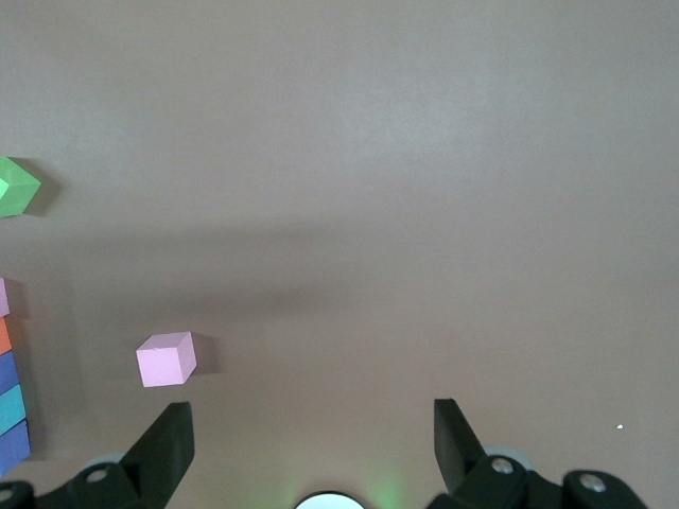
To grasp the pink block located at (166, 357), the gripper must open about 0.080 meters.
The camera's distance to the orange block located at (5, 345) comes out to 0.646 meters.
